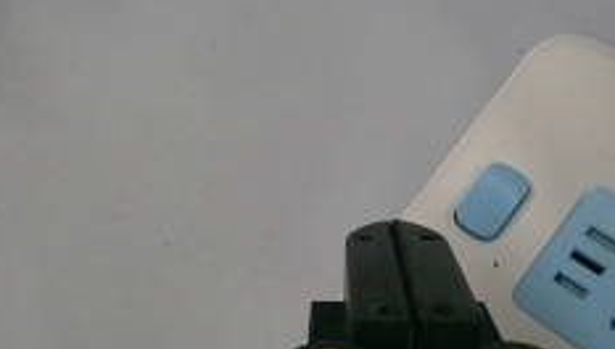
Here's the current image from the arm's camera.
In this picture, how far from the camera is the spot at pixel (98, 173)? Use a full sentence.
Answer:
In camera coordinates, the spot at pixel (98, 173) has a depth of 8.0 inches.
How far does the spot at pixel (442, 284) lie from the point of view of this shot? Use a full sentence.
Answer:
The camera sees the spot at pixel (442, 284) at a depth of 3.1 inches.
Relative to the camera, is the spot at pixel (373, 326) nearer than the spot at pixel (442, 64)?
Answer:
Yes
distance from camera to the spot at pixel (608, 337)? Use a full sentence.
Answer:
In camera coordinates, the spot at pixel (608, 337) has a depth of 4.5 inches.
